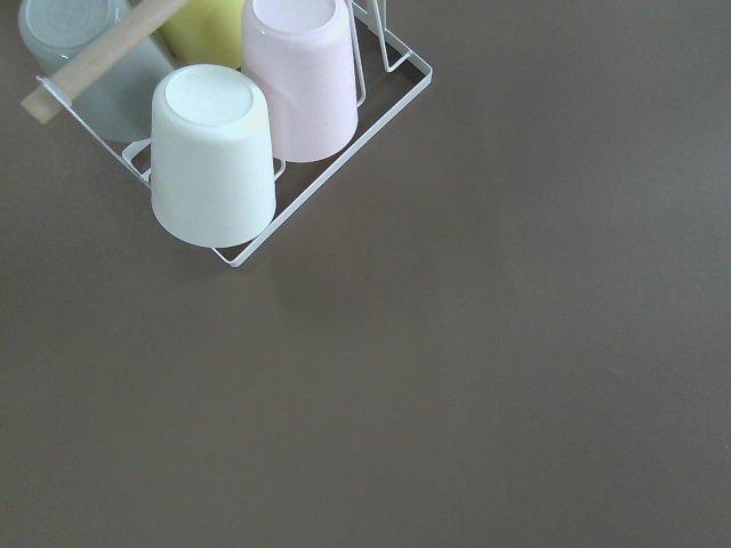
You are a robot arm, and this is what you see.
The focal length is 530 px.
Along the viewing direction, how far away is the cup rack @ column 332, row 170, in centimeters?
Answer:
about 37.4 centimeters
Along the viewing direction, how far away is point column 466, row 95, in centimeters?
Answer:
about 38.5 centimeters
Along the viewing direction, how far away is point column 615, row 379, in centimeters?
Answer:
about 34.8 centimeters
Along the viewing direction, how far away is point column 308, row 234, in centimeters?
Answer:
about 37.1 centimeters
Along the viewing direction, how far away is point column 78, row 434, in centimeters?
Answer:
about 35.2 centimeters
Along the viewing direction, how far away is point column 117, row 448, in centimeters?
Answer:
about 35.0 centimeters
